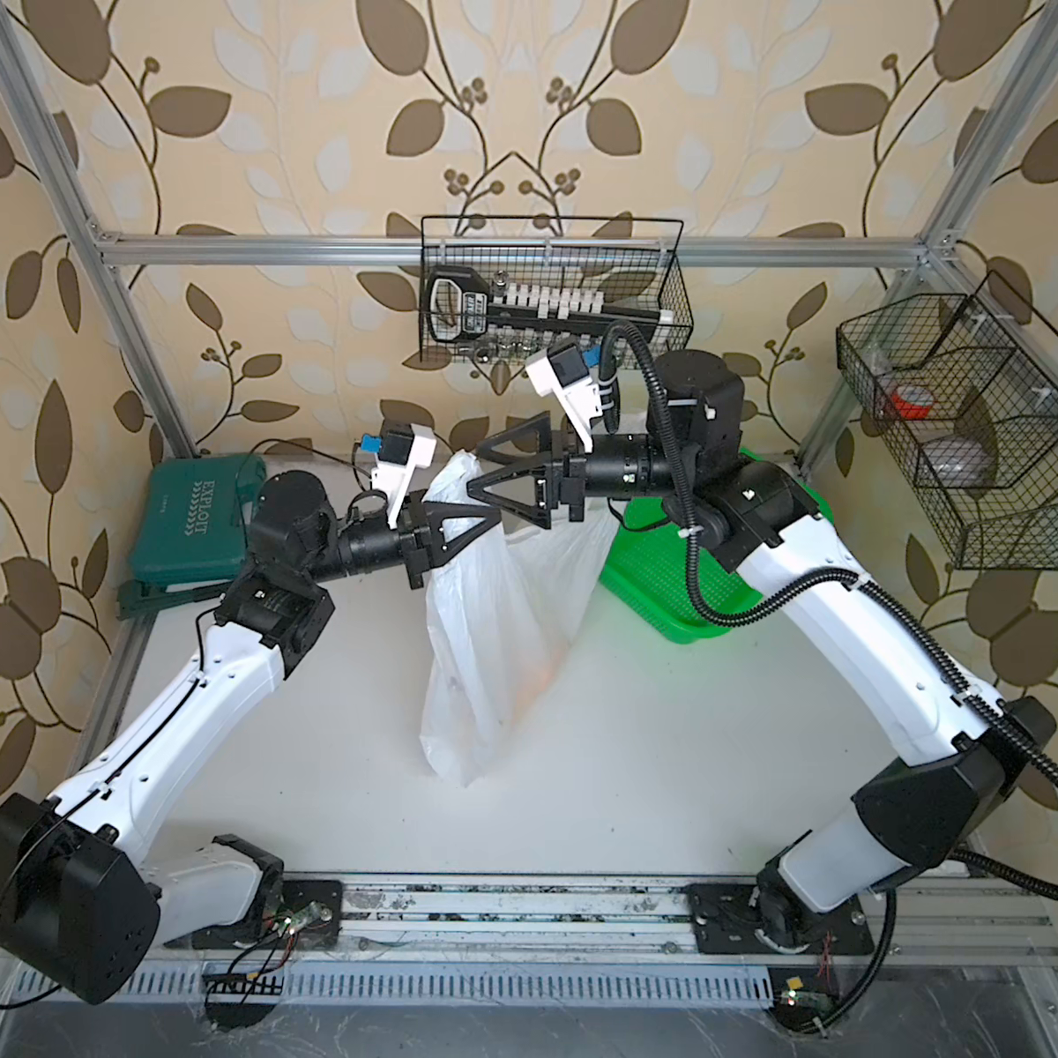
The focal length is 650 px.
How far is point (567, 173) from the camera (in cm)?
87.4
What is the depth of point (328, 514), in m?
0.555
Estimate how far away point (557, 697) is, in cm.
93.2
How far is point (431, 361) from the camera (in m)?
1.134
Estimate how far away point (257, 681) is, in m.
0.523
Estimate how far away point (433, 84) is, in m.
0.796
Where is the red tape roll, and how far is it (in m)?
(914, 402), 0.828 m
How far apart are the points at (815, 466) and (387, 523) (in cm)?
101.0
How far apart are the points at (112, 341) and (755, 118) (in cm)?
98.1
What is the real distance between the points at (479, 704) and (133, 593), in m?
0.642
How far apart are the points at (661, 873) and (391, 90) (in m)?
1.013
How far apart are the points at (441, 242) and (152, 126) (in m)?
0.396
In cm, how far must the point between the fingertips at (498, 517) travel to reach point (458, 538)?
4.4
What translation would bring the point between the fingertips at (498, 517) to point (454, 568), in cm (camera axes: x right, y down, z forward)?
-4.3, 5.0, 1.3
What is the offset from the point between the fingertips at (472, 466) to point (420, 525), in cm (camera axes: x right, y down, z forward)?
-4.7, 5.5, -2.8
